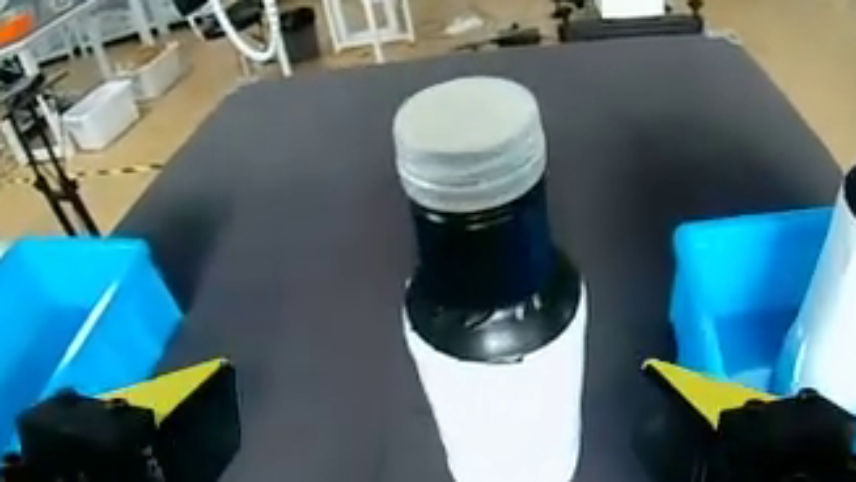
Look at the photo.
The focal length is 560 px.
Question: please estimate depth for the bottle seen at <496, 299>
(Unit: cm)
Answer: Approximately 16.0 centimetres

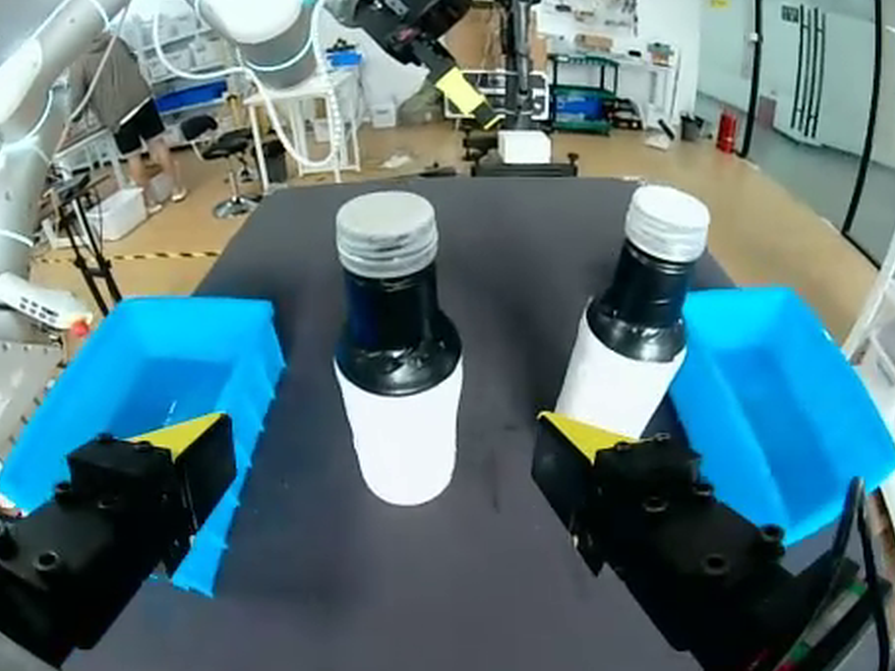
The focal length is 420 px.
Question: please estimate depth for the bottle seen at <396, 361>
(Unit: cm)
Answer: Approximately 17.6 centimetres

